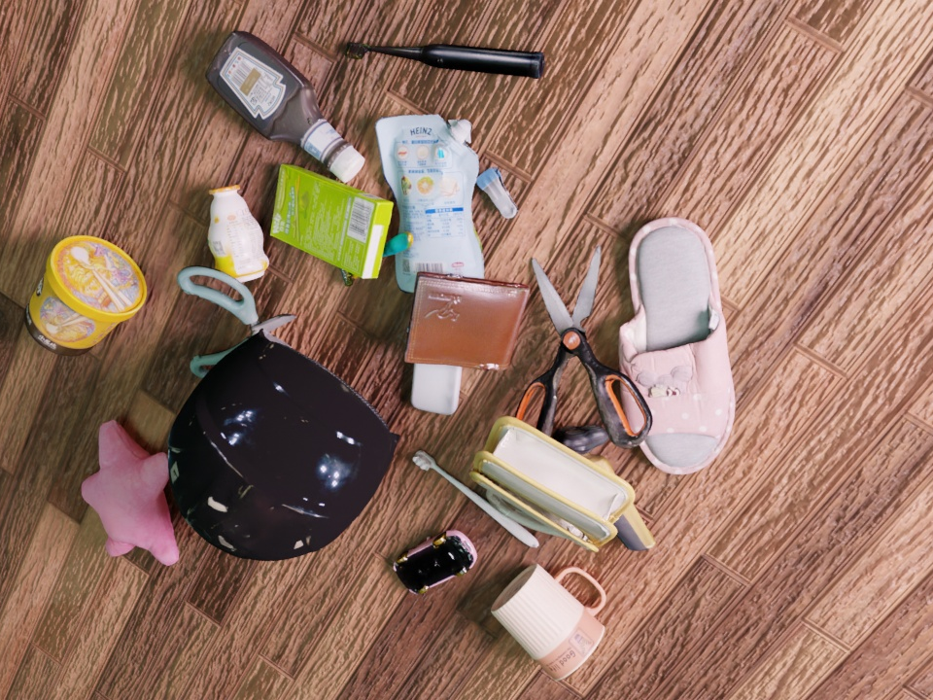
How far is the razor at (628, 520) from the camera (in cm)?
98.1
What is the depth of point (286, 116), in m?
0.955
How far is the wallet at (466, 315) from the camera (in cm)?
95.9
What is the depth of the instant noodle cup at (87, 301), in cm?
109.5
